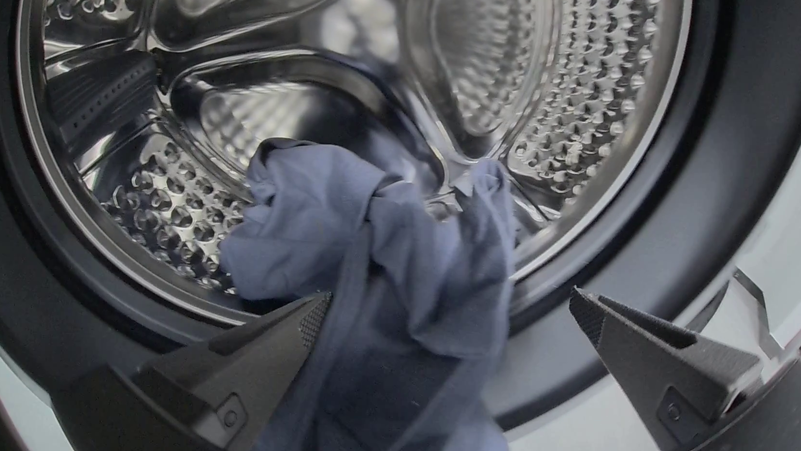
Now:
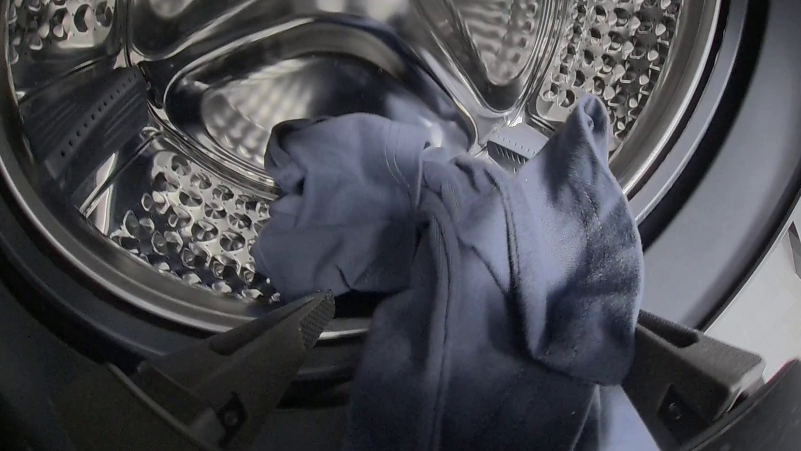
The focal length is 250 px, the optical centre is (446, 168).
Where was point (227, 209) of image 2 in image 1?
[205, 202]
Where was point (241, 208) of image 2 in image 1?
[218, 203]
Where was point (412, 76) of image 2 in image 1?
[393, 118]
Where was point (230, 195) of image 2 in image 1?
[210, 189]
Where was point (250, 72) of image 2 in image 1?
[252, 84]
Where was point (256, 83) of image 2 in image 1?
[255, 95]
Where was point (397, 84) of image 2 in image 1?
[378, 122]
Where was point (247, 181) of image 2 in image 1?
[229, 179]
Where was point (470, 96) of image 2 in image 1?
[445, 142]
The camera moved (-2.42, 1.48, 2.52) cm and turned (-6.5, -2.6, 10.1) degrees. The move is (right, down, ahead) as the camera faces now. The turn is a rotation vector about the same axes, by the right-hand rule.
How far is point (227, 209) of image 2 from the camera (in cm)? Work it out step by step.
Match in image 1: (205, 202)
Lens distortion: too large to triangulate
Depth by eye ≈ 19.1 cm
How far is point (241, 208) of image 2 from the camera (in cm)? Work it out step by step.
Match in image 1: (218, 203)
Lens distortion: too large to triangulate
Depth by eye ≈ 20.9 cm
